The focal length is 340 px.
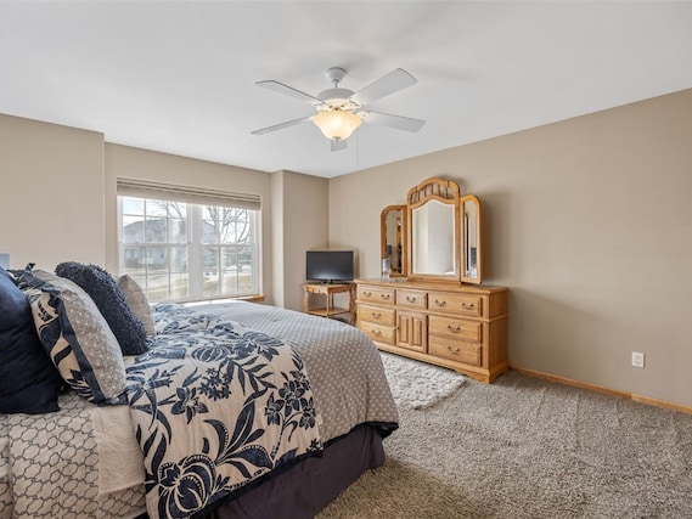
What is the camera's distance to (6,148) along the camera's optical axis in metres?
2.79

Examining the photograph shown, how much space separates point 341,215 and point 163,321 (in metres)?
3.40

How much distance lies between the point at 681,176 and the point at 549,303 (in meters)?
1.33

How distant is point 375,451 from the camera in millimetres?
1862

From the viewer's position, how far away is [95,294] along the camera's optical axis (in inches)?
55.3

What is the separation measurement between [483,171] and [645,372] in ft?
7.16

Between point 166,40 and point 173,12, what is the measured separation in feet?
0.85

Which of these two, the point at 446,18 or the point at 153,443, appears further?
the point at 446,18

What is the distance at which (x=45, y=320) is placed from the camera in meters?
1.08

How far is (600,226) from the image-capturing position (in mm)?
2874

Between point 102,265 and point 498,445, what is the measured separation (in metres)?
3.73

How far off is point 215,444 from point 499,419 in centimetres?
204

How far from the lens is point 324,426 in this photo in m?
1.55

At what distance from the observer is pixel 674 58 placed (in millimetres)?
2102

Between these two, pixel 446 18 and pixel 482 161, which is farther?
pixel 482 161

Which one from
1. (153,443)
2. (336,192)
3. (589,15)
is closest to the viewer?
(153,443)

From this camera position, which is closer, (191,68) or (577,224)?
(191,68)

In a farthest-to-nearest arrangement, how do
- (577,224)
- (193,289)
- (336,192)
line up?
(336,192), (193,289), (577,224)

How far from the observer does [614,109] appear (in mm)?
2779

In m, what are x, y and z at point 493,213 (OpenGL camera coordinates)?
(1.50, 0.47, -3.50)

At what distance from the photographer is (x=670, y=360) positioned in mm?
2578

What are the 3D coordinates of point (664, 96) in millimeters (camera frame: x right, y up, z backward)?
(2365, 1211, -2570)

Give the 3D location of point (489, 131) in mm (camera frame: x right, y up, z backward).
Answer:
(1385, 1234, -3315)
